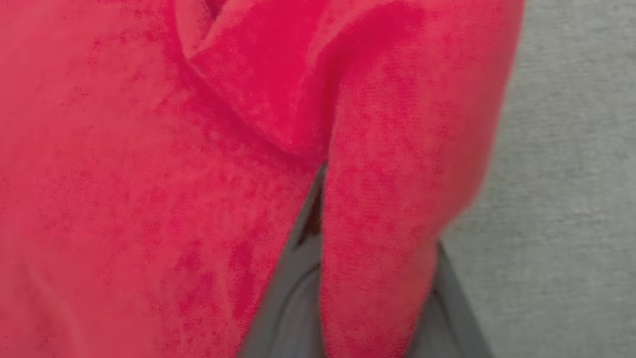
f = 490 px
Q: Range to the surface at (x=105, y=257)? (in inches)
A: 5.8
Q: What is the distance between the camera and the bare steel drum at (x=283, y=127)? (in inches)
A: no bare steel drum in this image
